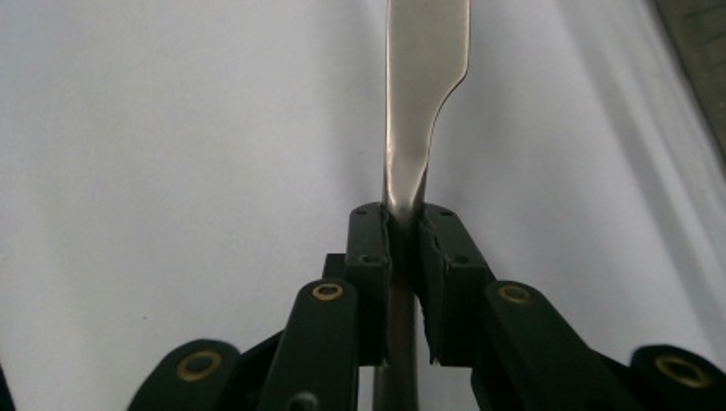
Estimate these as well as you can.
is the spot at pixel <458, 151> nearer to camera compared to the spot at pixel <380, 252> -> nope
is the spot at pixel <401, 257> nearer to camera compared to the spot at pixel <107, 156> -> yep
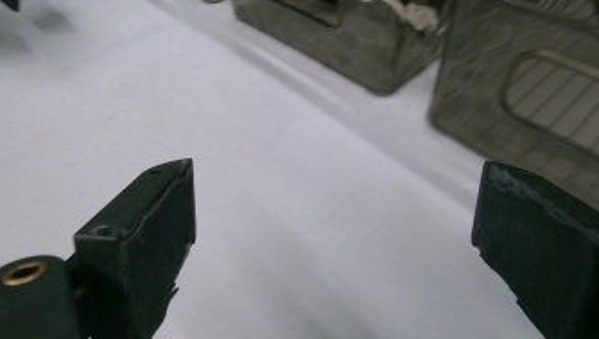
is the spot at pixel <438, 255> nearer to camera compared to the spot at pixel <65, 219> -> yep
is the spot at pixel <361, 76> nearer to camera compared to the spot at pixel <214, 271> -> nope
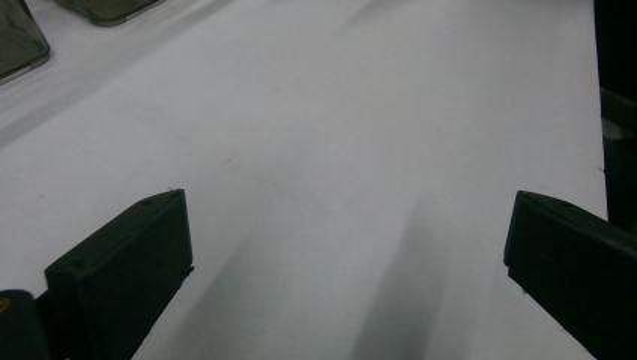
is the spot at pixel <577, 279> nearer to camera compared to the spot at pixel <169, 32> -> yep
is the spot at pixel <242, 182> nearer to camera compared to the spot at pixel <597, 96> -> yep
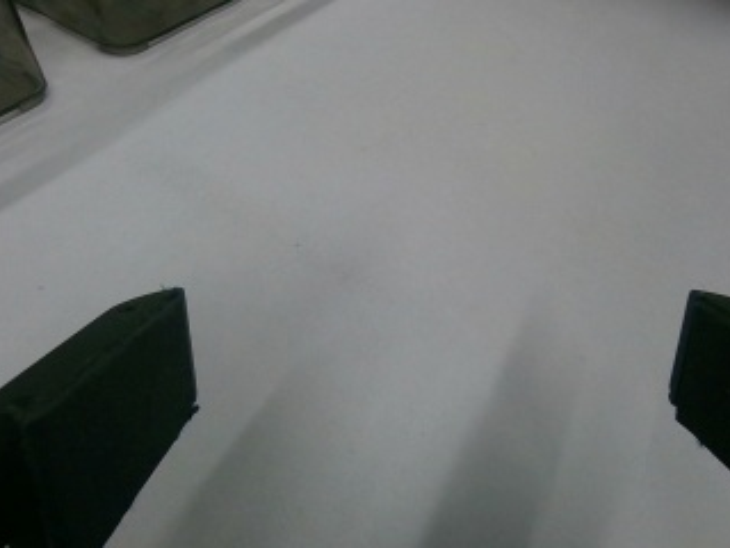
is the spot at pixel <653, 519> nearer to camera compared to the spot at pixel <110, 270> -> yep
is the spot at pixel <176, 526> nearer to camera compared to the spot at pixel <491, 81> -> yep
